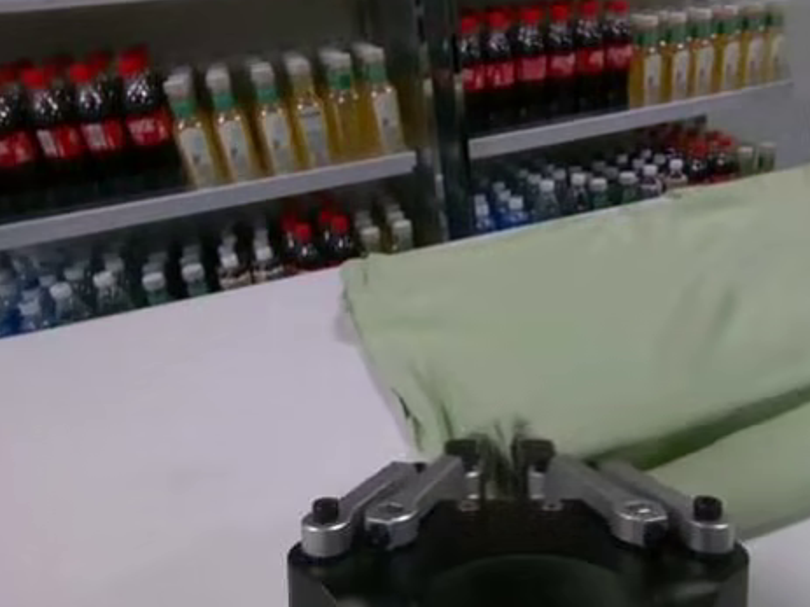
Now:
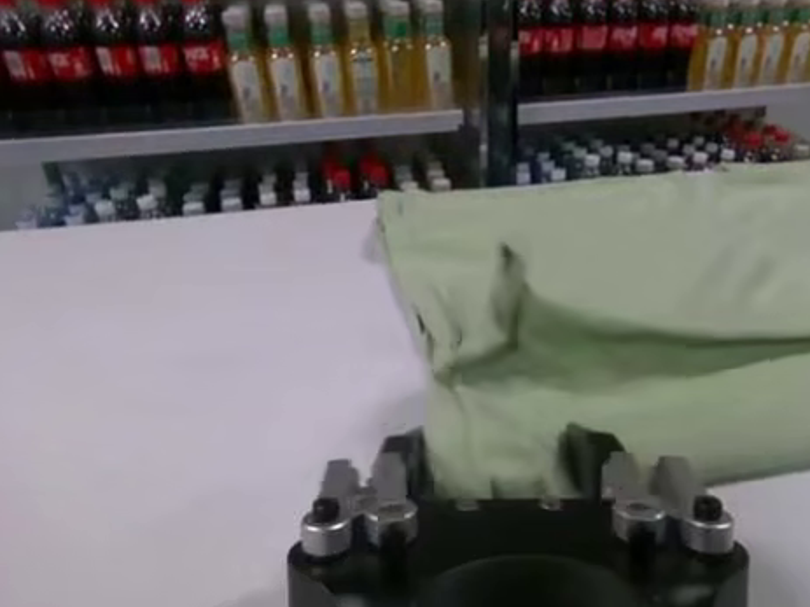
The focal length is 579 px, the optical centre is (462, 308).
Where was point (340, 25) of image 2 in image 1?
[284, 83]
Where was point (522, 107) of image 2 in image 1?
[472, 142]
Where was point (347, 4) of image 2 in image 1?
[289, 61]
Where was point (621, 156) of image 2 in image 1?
[575, 178]
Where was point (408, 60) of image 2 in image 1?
[355, 109]
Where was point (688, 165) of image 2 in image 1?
[639, 179]
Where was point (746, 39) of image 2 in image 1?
[678, 54]
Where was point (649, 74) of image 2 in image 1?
[591, 97]
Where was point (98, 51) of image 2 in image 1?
[39, 135]
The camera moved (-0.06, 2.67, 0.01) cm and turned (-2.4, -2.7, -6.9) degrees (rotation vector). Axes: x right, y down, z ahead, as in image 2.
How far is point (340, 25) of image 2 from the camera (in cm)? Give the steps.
Same point in image 1: (284, 83)
Lens distortion: small
Corrected for the turn = (284, 83) rotated by (2.4, 2.7, 6.9) degrees = (340, 39)
Disparity in y = 39 - 25 = 14 px
Pixels from centre = 39 - 308 = -269 px
Depth = (focal length * move down - pixels from centre * move ahead) / disparity = (579 * 2.67 - (-269) * 0.01) / 14 = (1545.93 - (-2.69)) / 14 = 1548.62 / 14 = 110.6 cm
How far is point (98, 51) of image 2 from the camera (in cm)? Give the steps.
Same point in image 1: (39, 135)
Lens distortion: small
Corrected for the turn = (39, 135) rotated by (2.4, 2.7, 6.9) degrees = (98, 67)
Disparity in y = 67 - 51 = 16 px
Pixels from centre = 67 - 308 = -241 px
Depth = (focal length * move down - pixels from centre * move ahead) / disparity = (579 * 2.67 - (-241) * 0.01) / 16 = (1545.93 - (-2.41)) / 16 = 1548.34 / 16 = 96.8 cm
